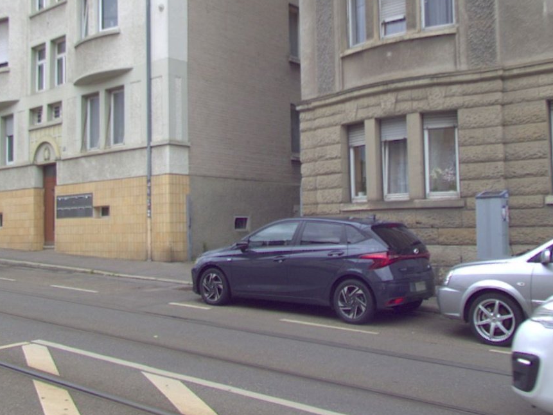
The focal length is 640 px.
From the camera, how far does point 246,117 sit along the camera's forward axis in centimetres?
1927

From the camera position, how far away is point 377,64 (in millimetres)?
12932

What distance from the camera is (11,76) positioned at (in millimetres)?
21304

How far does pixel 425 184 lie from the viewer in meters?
12.4

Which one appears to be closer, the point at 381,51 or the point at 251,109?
the point at 381,51

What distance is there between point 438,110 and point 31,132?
14009mm

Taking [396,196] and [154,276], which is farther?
[154,276]

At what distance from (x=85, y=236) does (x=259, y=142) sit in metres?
5.92

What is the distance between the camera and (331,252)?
29.6 feet

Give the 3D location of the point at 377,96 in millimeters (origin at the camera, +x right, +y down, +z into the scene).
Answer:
(1999, -2149, 12857)

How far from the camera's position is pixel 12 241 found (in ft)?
69.6

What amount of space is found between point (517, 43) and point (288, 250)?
587 centimetres

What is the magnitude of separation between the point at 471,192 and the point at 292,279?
4389mm

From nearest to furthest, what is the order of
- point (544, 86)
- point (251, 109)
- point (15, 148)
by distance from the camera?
point (544, 86) < point (251, 109) < point (15, 148)

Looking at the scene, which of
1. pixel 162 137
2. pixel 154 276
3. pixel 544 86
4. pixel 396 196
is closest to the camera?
pixel 544 86

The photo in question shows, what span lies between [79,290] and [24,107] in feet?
39.7

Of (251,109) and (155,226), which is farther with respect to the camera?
(251,109)

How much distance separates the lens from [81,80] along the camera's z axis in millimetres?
18984

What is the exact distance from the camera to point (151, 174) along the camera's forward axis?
55.9 feet

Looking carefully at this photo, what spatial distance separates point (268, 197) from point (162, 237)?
4.39 metres

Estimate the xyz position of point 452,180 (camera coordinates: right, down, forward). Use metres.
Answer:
(3.40, -0.51, 12.68)

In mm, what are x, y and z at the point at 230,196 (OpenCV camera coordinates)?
(-1339, -313, 18562)

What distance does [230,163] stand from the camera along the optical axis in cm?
1861
